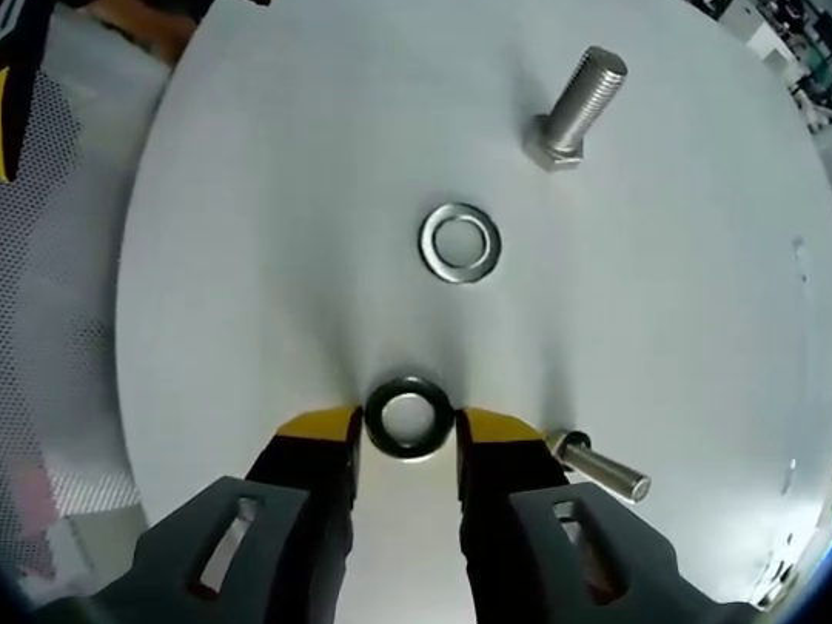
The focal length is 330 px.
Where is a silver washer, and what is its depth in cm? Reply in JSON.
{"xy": [455, 211], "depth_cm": 14.0}
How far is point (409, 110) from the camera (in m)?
0.156
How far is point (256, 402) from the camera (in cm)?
12.3
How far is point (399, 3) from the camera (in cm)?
18.4
